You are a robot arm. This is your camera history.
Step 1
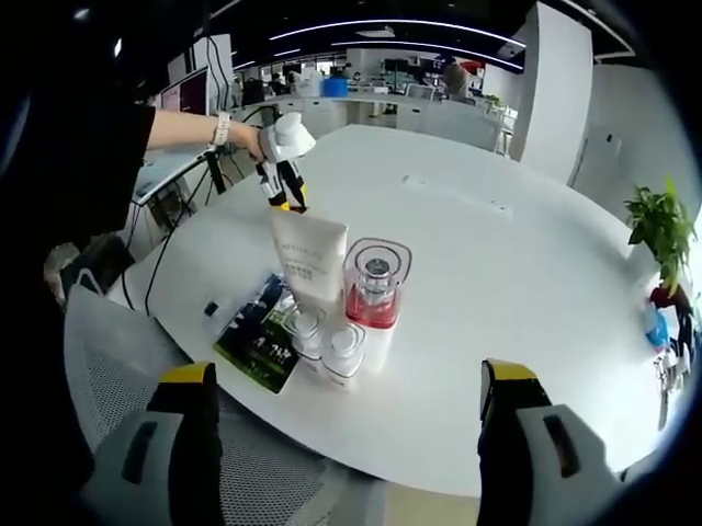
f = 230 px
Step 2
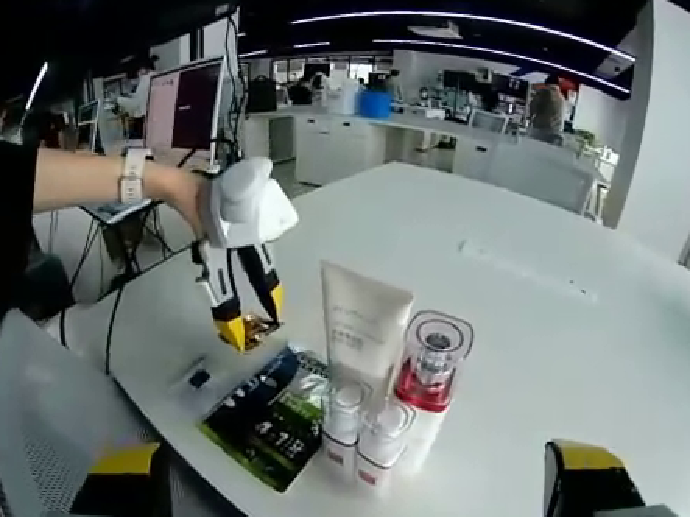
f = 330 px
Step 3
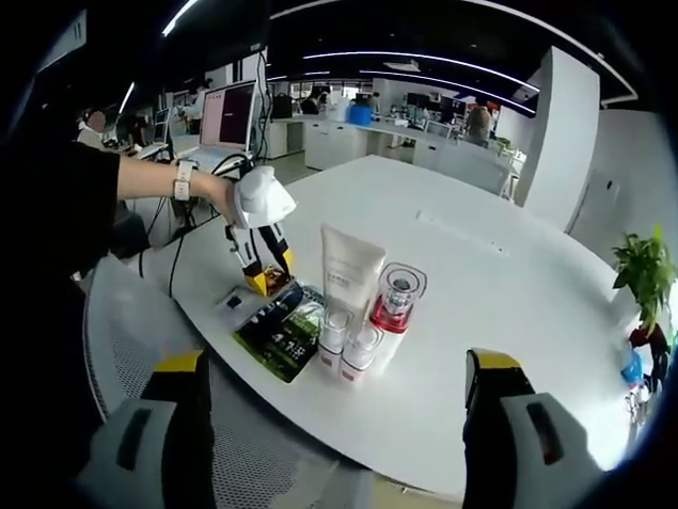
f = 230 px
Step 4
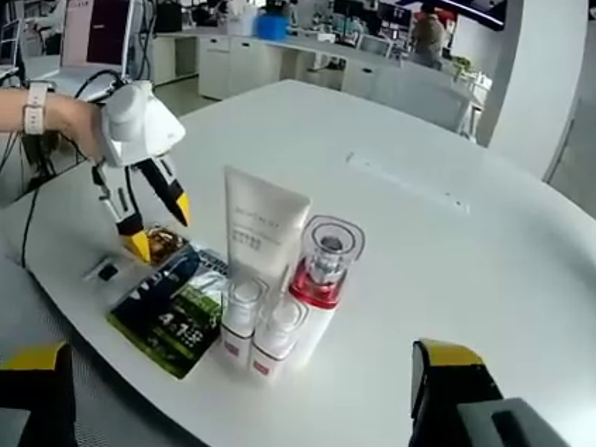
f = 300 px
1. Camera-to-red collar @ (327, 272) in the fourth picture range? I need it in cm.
18.6 centimetres
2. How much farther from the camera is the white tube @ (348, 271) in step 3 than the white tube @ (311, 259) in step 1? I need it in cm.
4.3 centimetres
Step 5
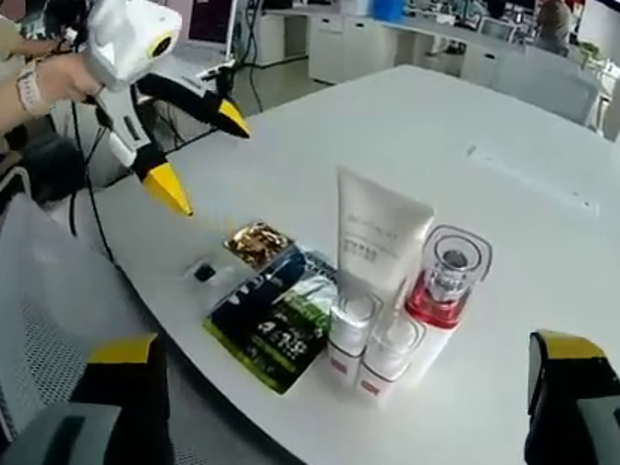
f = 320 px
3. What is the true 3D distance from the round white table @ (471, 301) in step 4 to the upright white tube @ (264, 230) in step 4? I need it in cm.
35.3 centimetres
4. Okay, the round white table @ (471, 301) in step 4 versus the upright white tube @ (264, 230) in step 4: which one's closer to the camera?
The upright white tube
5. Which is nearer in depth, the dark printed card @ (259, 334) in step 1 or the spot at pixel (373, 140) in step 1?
The dark printed card @ (259, 334) in step 1
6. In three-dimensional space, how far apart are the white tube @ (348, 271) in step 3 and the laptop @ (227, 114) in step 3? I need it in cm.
68.0 centimetres
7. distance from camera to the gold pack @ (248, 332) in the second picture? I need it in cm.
35.2 centimetres
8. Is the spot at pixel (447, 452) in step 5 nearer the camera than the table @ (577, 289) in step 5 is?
Yes
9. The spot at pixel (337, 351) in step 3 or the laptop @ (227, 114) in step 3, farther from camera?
The laptop @ (227, 114) in step 3
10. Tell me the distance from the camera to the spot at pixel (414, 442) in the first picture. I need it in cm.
17.7 centimetres
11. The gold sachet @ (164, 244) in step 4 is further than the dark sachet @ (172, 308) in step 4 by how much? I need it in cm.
7.0 centimetres
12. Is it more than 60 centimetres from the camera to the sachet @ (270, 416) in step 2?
No
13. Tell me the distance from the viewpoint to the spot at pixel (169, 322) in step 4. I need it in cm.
27.7 centimetres
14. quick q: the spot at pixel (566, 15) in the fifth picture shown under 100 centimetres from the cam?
No
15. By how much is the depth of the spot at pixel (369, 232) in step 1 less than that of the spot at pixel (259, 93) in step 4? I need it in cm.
52.5 centimetres
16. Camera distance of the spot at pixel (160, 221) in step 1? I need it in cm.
133.4 centimetres
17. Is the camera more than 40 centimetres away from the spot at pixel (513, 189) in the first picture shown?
Yes
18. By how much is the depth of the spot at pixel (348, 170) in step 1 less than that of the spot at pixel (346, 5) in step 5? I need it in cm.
176.6 centimetres
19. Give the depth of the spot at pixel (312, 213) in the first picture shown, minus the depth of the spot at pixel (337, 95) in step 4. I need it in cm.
-61.6 centimetres
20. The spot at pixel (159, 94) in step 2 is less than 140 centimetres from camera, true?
Yes
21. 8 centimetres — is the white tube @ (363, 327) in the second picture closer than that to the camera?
No
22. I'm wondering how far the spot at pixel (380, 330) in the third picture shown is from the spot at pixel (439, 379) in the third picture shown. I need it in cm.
16.0 centimetres
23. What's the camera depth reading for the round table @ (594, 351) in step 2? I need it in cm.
37.1 centimetres
